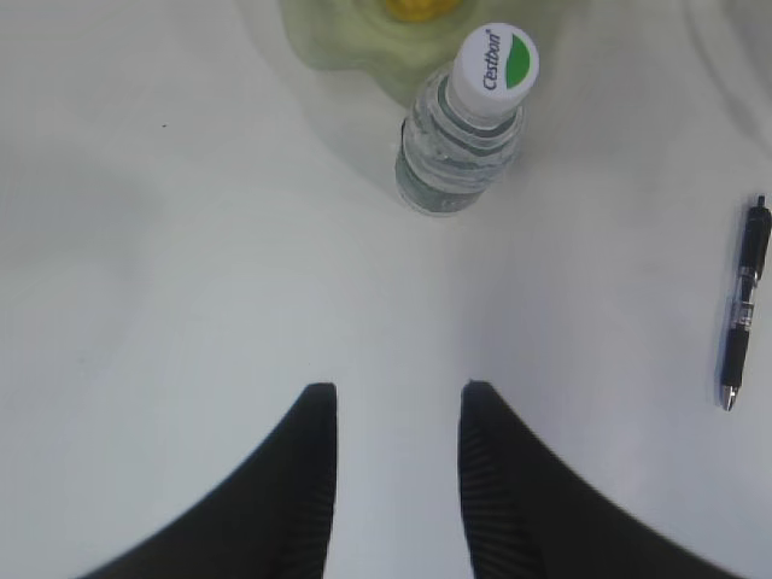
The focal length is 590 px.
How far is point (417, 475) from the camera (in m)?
0.39
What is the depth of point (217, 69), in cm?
40.7
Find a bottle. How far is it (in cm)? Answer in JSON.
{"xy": [462, 127], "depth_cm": 26.2}
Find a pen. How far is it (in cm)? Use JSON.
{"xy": [760, 220], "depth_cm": 40.4}
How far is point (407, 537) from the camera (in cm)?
38.3
